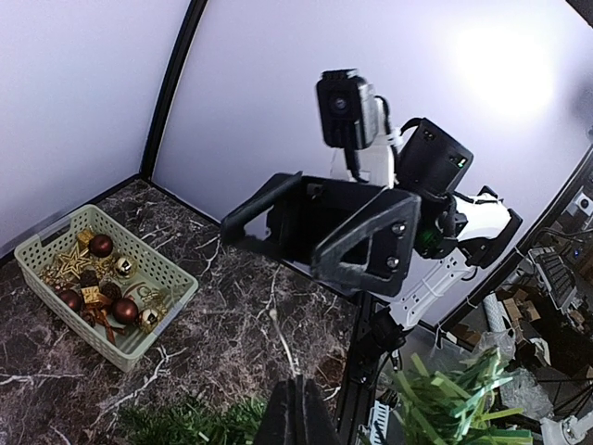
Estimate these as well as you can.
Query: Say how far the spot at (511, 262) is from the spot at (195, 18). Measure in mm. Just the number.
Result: 1022
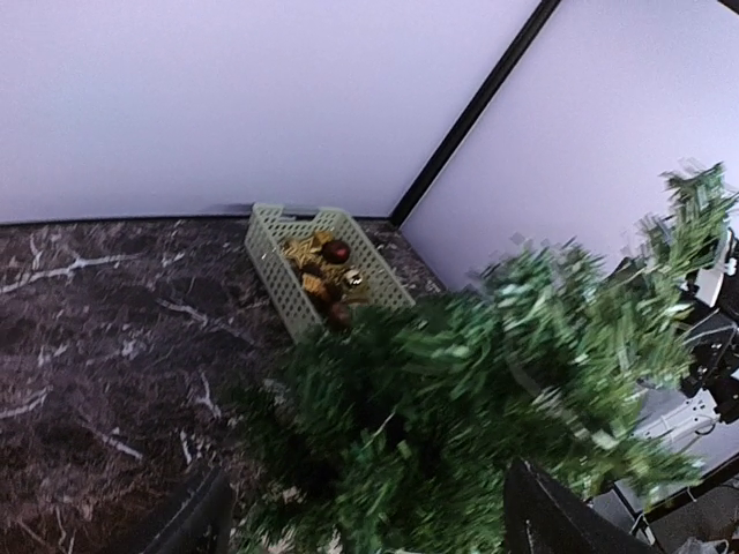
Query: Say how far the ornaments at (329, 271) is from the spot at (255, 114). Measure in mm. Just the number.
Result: 311
